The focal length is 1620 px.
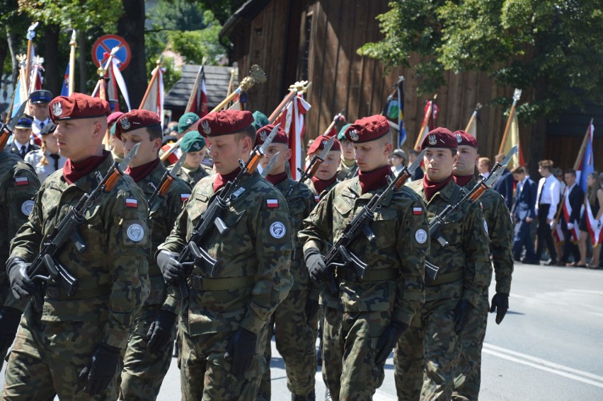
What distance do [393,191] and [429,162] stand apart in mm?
2164

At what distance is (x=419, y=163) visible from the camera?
35.9 feet

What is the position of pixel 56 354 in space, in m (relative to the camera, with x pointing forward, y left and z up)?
(8.31, 1.26, -0.79)

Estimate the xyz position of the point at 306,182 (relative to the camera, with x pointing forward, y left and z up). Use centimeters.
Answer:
(1620, -5, 18)

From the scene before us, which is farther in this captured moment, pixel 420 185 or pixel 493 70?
pixel 493 70

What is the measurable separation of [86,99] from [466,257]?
4410 mm

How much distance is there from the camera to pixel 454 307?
11951 millimetres

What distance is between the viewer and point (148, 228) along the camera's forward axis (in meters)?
8.70

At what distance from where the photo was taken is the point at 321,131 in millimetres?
45876

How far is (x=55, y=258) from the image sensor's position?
8443 millimetres

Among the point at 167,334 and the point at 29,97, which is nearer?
the point at 167,334

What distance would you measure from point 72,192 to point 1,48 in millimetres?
51142

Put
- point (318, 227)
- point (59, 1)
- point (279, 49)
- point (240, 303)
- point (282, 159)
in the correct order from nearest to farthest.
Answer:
point (240, 303), point (318, 227), point (282, 159), point (59, 1), point (279, 49)

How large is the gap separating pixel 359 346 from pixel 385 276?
1.68 ft

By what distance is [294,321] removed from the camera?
42.4 ft

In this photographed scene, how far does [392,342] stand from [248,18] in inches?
1731

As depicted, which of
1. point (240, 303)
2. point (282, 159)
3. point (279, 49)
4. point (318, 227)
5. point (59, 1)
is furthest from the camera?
point (279, 49)

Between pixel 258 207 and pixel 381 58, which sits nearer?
pixel 258 207

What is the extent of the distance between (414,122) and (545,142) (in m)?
3.65

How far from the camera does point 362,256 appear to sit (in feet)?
34.2

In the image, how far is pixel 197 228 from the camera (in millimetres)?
9188

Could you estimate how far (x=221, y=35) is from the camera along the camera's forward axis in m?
62.8

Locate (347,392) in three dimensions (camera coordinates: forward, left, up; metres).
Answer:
(10.12, -0.29, -1.20)
